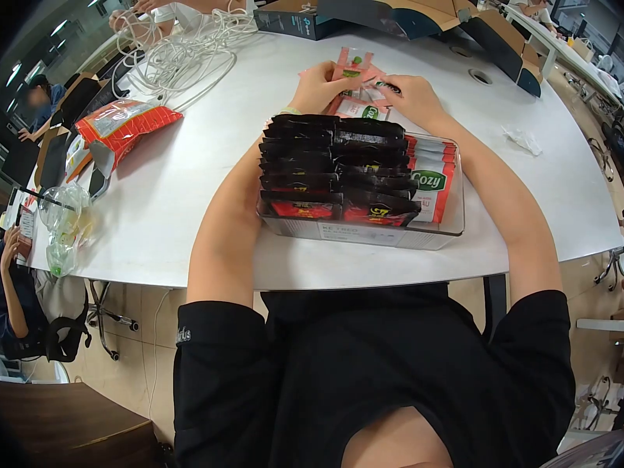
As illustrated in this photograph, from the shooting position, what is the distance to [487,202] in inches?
10.00

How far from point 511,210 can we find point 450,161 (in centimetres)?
10.9

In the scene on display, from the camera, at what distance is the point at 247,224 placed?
0.794ft

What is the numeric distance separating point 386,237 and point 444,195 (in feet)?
0.300

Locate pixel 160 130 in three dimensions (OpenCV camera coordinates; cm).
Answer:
(-31.6, -21.5, 38.9)

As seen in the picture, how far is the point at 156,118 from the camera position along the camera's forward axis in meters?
0.352

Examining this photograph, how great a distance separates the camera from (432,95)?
280 mm

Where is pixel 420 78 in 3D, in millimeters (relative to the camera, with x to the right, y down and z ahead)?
(159, -235, 274)

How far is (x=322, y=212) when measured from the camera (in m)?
0.216

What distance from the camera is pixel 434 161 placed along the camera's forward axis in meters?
0.226

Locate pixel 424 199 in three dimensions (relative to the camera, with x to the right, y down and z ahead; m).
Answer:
(0.125, -0.039, 0.244)

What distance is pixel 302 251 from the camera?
27.8 centimetres

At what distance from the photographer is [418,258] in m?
0.259

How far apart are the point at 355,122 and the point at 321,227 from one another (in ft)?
0.361

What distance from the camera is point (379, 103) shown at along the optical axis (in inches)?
13.26
